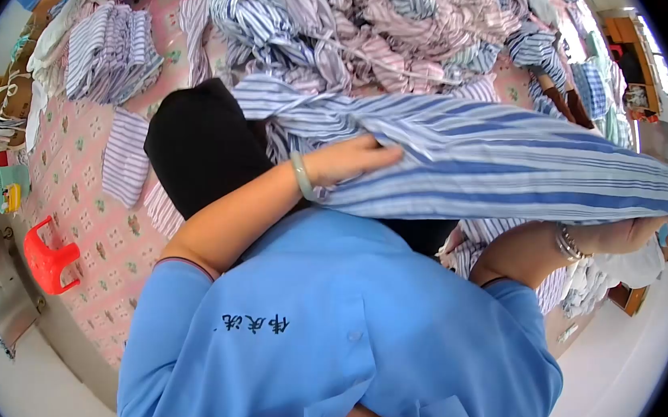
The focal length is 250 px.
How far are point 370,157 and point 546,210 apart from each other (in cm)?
19.7

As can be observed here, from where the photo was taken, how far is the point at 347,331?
17.8cm

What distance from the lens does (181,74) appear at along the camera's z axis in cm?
61.9

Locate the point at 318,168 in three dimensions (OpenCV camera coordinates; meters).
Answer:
(-0.018, -0.049, 0.298)

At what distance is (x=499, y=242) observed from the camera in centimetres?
28.5

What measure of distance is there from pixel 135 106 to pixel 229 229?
2.500 feet

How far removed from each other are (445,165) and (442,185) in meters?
0.02

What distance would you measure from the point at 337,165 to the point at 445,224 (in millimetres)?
265

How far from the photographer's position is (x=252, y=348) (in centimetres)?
14.9

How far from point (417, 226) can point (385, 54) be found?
47.7 cm

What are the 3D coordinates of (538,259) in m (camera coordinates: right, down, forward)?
(0.245, 0.058, 0.213)

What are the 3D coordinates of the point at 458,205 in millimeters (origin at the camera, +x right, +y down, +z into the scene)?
(121, -3, 217)

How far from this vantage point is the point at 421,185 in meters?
0.25

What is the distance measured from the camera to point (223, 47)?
604 millimetres

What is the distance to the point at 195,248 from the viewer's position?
264 mm

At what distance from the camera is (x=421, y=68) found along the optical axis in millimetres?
607

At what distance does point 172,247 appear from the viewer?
9.70 inches

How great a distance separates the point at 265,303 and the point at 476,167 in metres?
0.21
